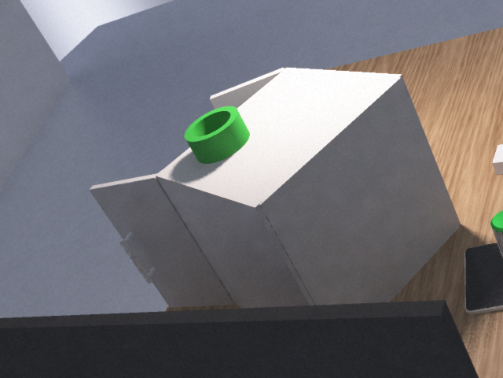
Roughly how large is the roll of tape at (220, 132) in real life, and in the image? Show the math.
Physical span ≈ 10.3 cm
Edges: (190, 149), (243, 121)
Span in the image = sqrt((243 - 190)^2 + (149 - 121)^2) = 60 px
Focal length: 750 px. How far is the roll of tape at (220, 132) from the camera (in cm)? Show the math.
Distance from the camera = focal length * physical span / span in the image = 750 * 10.3 / 60 = 128.8 cm
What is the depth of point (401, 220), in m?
1.286
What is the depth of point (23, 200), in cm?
452.0
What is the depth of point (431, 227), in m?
1.336
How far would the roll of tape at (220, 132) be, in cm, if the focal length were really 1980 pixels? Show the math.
Distance from the camera = focal length * physical span / span in the image = 1980 * 10.3 / 60 = 339.9 cm
